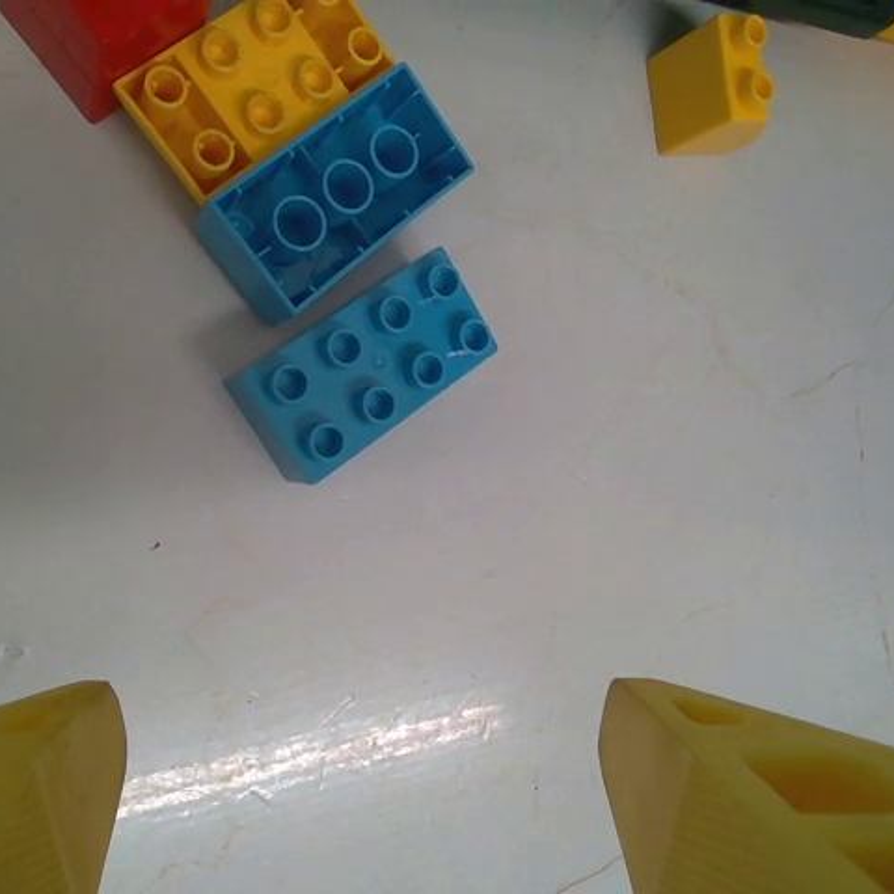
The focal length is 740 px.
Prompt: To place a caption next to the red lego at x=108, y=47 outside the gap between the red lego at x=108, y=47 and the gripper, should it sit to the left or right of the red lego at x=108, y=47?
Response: left

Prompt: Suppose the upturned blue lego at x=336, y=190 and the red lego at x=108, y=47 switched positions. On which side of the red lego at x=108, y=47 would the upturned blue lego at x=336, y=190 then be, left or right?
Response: left

